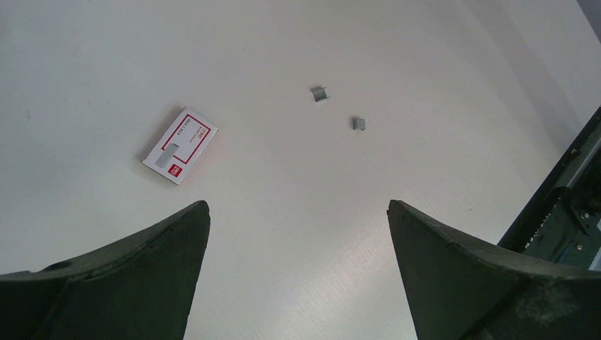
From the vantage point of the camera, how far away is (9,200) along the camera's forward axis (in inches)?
9.87

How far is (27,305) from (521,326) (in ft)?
0.304

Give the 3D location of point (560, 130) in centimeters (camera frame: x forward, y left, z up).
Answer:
(52.9, -45.1, 7.4)

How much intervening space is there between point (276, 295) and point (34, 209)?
0.755 ft

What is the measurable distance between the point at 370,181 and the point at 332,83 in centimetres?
13.0

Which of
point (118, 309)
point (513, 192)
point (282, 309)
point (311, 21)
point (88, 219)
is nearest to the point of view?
point (118, 309)

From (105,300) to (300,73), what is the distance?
0.330 metres

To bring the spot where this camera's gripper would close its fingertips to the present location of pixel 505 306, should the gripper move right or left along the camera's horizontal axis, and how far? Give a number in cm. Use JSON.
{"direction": "right", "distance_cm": 4.6}

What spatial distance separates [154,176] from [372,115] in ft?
0.860

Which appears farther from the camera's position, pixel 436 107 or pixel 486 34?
pixel 486 34

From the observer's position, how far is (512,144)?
0.477m

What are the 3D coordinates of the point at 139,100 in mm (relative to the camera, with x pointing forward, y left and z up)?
(296, 159, 70)

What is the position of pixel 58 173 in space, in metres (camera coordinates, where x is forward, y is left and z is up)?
(0.265, 0.214, 0.000)

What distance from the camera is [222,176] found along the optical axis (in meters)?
0.314

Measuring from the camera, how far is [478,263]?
0.075m

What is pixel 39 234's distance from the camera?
254 mm

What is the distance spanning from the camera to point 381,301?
1.180 feet

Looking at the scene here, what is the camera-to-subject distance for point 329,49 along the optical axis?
1.251 feet

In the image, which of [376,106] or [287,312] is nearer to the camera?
[287,312]

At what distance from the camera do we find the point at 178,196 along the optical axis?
0.974ft

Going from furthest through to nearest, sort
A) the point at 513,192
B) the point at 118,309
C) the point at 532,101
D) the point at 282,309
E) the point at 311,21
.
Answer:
the point at 532,101 > the point at 513,192 > the point at 311,21 > the point at 282,309 > the point at 118,309

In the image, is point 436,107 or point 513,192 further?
point 513,192

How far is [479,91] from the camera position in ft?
1.531

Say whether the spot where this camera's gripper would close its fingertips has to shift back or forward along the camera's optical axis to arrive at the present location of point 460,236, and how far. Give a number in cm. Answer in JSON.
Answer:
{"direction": "back", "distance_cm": 5.1}

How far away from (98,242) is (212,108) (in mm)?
165

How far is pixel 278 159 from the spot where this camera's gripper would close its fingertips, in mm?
193

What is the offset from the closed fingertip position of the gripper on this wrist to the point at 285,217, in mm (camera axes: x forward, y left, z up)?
(182, 17, -32)
